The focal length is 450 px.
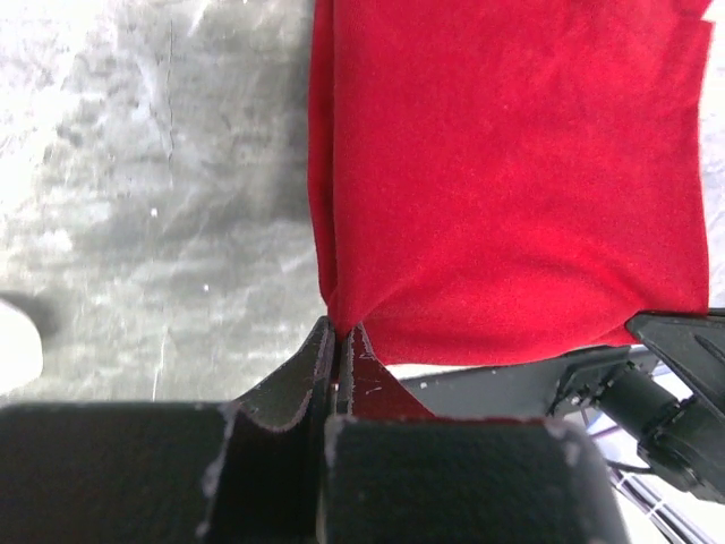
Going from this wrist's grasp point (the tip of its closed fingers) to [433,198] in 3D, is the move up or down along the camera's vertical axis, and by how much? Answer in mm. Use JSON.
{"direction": "up", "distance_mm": 51}

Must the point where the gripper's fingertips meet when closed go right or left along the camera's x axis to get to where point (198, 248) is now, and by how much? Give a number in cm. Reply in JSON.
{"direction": "left", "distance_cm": 6.7}

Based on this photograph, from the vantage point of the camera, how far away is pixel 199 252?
7.85 inches

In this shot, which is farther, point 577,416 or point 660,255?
point 577,416

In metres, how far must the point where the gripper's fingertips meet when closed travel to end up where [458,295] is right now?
0.071

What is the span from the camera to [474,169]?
0.208m

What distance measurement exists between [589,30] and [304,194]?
0.166 metres

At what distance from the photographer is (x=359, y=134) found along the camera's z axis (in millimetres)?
177

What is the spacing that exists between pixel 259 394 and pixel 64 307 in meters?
0.145

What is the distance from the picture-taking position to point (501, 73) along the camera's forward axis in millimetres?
204

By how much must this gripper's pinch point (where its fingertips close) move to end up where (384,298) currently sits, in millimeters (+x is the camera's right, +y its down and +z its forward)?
(15, -8, 26)

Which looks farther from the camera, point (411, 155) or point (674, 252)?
point (674, 252)

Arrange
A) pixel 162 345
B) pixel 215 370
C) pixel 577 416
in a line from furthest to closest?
pixel 577 416, pixel 215 370, pixel 162 345

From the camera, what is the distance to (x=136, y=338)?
0.675 feet

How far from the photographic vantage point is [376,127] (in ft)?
0.591

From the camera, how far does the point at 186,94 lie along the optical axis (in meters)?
0.165

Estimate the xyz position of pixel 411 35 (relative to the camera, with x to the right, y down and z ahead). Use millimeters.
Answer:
(21, -98, 180)

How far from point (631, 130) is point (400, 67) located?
6.21 inches

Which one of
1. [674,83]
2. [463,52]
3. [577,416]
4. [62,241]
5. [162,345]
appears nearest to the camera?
[62,241]

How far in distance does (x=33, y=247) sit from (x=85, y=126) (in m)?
0.051

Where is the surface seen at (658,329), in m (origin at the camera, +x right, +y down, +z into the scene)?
(0.175, 0.032, 0.257)

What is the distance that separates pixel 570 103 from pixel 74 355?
0.269 m

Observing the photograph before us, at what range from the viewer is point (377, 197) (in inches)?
7.10

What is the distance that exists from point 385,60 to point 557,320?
15.2cm

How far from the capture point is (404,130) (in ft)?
0.615

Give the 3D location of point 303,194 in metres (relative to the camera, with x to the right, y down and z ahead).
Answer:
(-0.027, -0.038, 0.210)

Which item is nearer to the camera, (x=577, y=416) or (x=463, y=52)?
(x=463, y=52)
